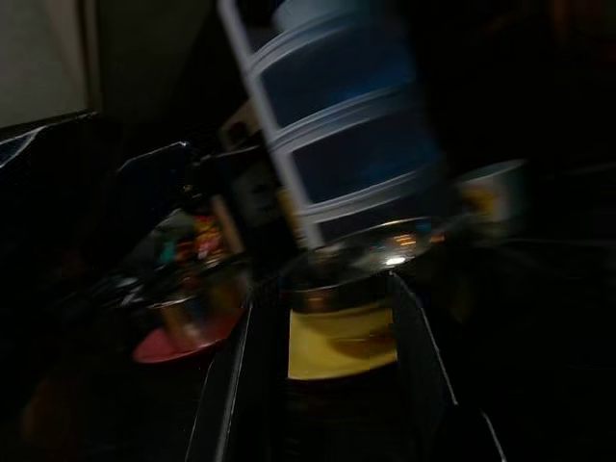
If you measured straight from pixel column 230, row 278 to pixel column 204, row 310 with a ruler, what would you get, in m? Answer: roughly 0.051 metres
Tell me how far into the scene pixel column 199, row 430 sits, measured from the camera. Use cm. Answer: roughly 6.3 centimetres
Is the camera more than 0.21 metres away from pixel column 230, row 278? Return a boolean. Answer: true
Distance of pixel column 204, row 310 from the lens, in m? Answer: roughly 0.453 metres
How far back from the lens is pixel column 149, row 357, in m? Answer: roughly 0.465 metres
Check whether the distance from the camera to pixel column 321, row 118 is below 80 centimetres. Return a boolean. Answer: true
